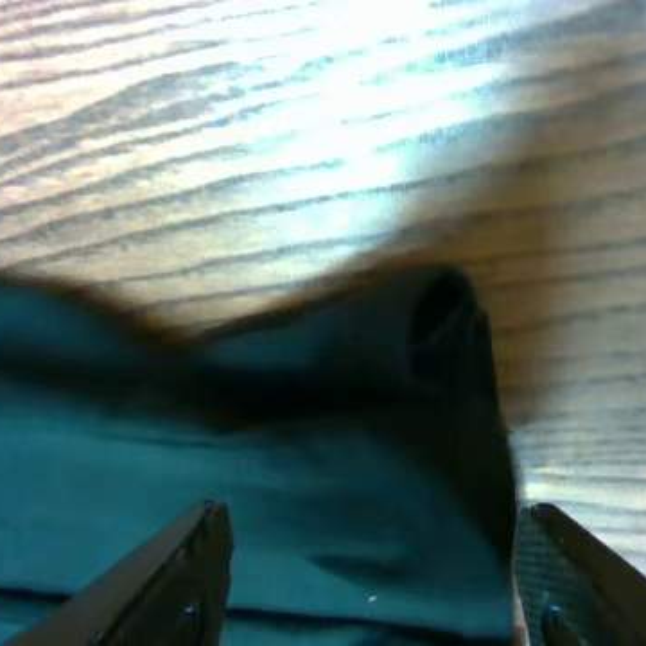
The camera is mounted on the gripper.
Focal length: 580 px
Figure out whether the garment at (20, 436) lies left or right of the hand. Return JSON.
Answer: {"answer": "left"}
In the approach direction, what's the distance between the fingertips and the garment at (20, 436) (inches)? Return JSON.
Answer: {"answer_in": 3.8}
